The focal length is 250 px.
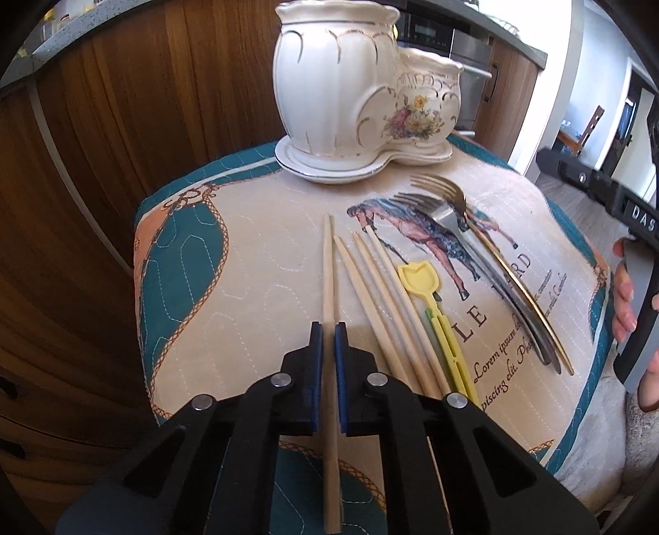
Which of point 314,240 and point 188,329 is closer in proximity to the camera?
point 188,329

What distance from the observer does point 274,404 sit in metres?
0.067

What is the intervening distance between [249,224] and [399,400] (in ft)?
0.498

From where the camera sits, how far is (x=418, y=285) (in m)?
0.148

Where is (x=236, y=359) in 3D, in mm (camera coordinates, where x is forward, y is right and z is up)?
(119, -46, -46)

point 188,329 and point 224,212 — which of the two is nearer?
point 188,329

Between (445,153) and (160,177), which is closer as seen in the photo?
(445,153)

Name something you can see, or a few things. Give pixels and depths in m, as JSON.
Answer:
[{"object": "quilted bench", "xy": [255, 264], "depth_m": 0.156}, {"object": "ceramic holder", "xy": [363, 95], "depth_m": 0.130}]

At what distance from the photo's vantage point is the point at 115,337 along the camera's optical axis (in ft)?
1.062

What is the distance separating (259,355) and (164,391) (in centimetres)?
5.9

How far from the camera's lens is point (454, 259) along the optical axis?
0.162m

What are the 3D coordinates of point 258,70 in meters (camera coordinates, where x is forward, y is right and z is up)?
(0.317, -0.114, 0.334)

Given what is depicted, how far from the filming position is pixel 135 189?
14.07 inches

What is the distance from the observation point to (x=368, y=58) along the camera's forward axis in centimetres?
11.1

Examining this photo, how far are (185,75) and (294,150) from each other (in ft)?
0.966

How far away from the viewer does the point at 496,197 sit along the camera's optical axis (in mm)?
210

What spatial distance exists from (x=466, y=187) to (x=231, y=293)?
231 mm

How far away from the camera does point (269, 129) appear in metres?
0.417
